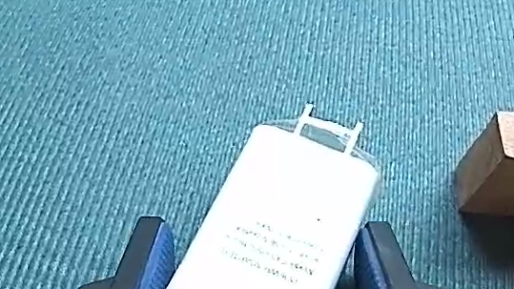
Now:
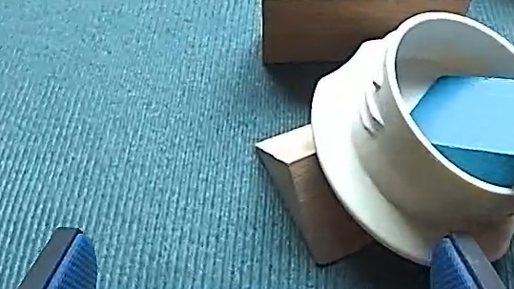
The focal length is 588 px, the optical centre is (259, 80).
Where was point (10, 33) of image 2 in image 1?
[129, 113]
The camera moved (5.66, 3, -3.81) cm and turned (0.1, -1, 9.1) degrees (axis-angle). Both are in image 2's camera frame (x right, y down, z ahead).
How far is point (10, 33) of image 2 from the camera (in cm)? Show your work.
Match in image 1: (129, 113)
Lens distortion: too large to triangulate
Estimated depth: about 19.0 cm
